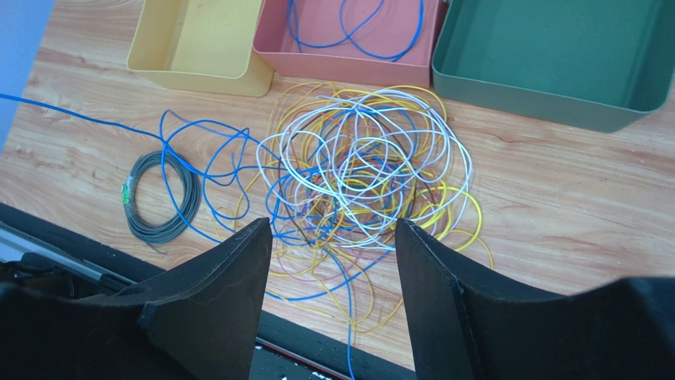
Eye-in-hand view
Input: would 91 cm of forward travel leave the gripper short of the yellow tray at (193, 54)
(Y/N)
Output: N
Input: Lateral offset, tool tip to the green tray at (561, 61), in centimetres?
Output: right 22.9
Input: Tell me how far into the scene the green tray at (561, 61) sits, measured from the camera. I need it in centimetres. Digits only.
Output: 33.7
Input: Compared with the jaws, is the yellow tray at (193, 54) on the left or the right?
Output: left
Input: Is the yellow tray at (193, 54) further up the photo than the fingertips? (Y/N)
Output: Y
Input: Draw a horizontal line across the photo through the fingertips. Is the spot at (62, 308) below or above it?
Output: below
